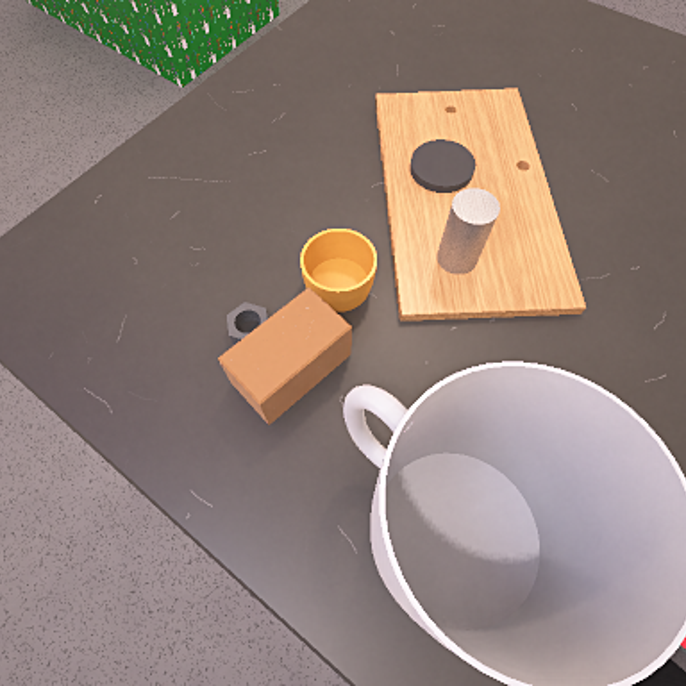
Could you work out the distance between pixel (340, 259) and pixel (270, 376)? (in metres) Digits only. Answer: 0.117
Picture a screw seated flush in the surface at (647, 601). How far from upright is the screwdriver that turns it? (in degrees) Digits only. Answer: 89
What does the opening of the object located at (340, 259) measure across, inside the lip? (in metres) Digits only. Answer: 0.045
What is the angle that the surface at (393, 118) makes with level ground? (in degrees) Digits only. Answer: 0
